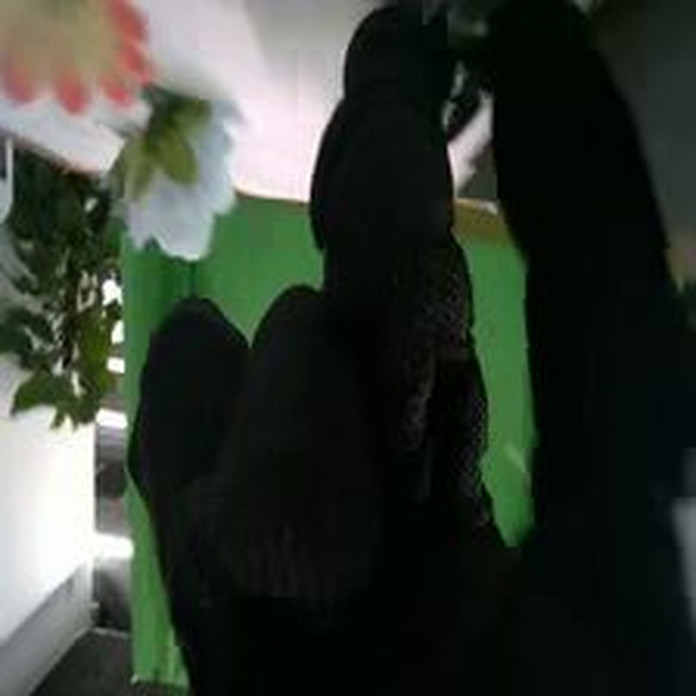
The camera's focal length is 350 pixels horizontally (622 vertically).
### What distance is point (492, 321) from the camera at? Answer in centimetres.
122.6 cm.

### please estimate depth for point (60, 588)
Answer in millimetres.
I'd estimate 2754 mm.

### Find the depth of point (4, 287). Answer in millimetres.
Approximately 2257 mm.

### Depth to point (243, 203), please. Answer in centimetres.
About 118.3 cm.

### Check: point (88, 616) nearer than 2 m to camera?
No.

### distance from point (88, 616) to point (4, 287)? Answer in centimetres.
It's about 164.0 cm.

